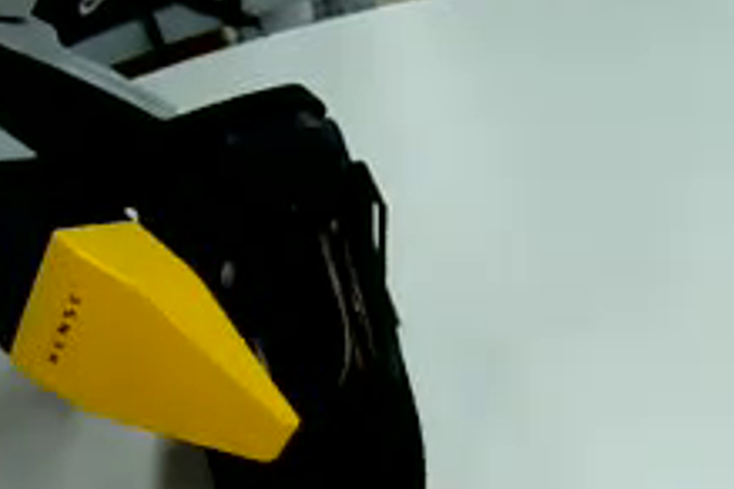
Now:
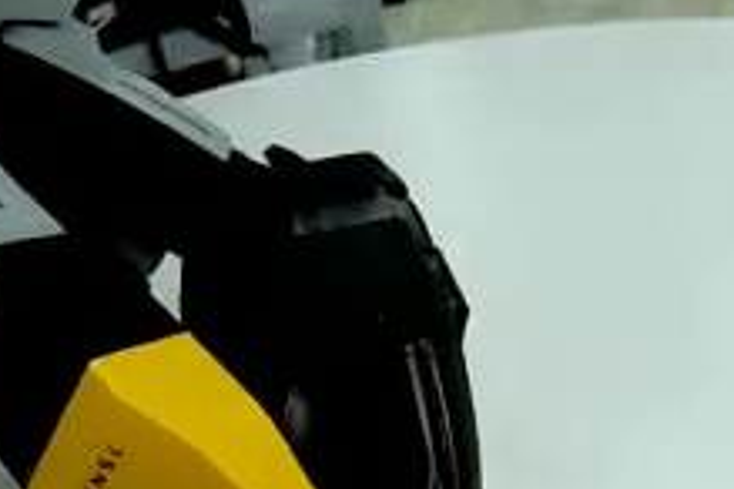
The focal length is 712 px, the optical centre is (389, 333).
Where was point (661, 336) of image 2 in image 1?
[608, 253]
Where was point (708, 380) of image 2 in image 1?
[651, 290]
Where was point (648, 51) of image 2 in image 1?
[618, 1]
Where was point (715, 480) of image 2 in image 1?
[652, 378]
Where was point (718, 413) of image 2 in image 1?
[659, 319]
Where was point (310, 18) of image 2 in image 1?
out of view
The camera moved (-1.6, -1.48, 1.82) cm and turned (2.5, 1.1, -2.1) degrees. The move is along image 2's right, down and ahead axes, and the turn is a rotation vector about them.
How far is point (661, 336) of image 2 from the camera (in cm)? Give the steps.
In image 1: (608, 253)
Lens distortion: too large to triangulate
Depth ≈ 21.1 cm
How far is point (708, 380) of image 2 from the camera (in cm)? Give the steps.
In image 1: (651, 290)
Lens distortion: too large to triangulate
Depth ≈ 19.3 cm
